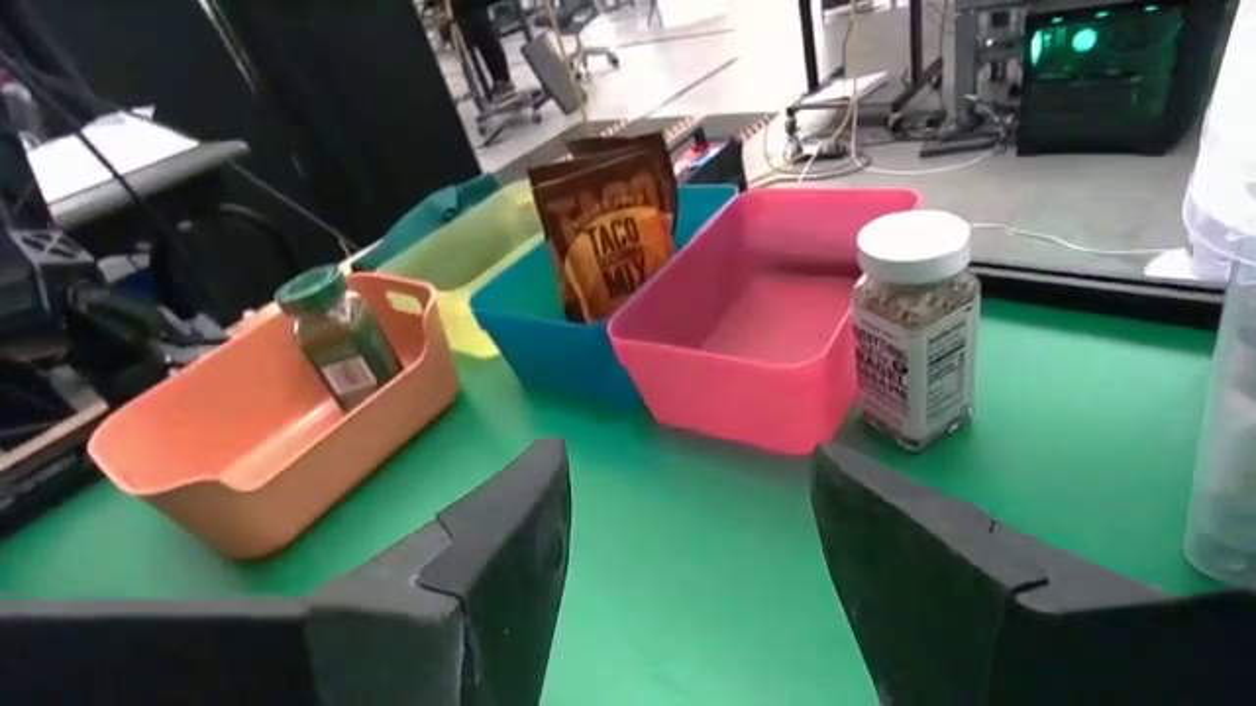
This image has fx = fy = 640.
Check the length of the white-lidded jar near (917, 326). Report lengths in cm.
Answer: 11.3 cm.
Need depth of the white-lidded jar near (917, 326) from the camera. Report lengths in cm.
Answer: 27.2 cm.
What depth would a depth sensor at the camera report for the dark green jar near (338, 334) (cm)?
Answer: 41.7 cm.
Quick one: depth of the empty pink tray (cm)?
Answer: 42.8 cm.
